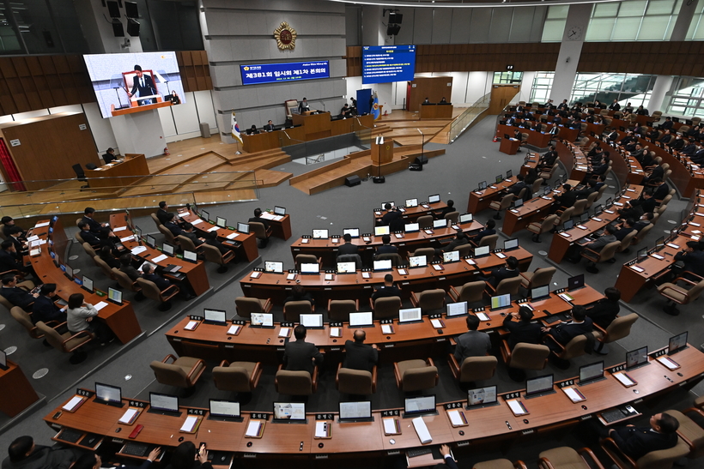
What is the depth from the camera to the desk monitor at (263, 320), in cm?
596.1
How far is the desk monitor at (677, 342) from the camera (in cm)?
514.5
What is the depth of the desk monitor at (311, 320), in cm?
591.4
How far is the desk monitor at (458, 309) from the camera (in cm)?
609.0
